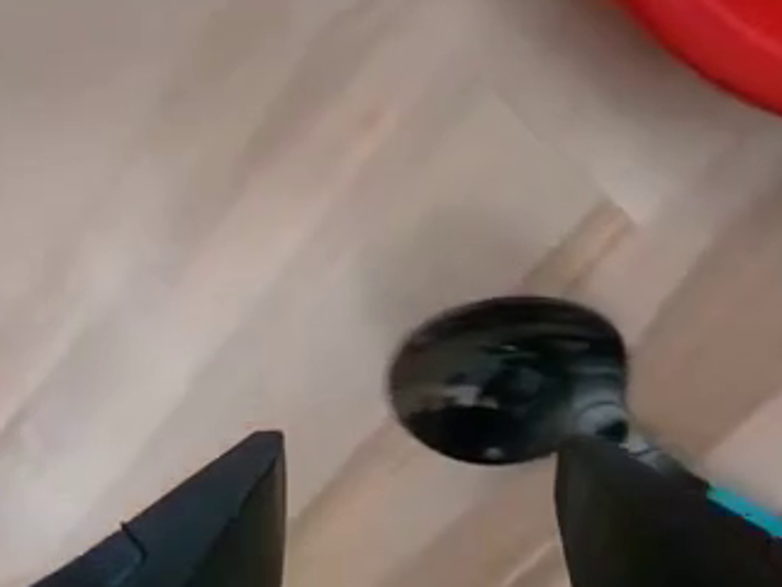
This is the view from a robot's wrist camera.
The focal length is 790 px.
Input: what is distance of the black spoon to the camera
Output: 15.7 cm.
